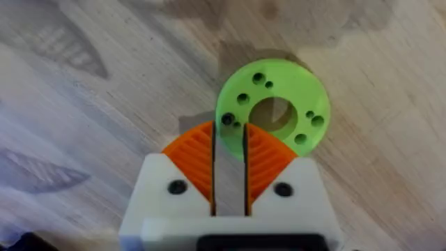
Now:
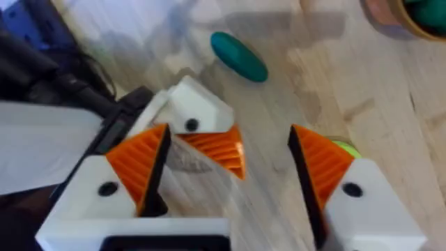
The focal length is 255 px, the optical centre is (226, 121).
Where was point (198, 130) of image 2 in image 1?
moved
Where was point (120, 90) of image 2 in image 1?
out of view
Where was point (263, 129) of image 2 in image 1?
[130, 80]
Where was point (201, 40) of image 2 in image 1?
out of view
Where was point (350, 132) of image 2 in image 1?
[281, 35]
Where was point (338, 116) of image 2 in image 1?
[247, 10]
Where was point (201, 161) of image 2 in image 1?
[63, 167]
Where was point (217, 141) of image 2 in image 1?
moved
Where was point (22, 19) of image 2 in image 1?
out of view
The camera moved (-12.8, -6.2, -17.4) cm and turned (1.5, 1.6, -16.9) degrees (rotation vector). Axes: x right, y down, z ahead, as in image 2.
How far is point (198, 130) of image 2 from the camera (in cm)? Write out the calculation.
Same point in image 1: it moved, so can't triangulate
Estimated depth: about 19.7 cm
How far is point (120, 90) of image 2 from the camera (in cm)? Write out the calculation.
Same point in image 1: out of view, so can't triangulate
Estimated depth: about 37.8 cm
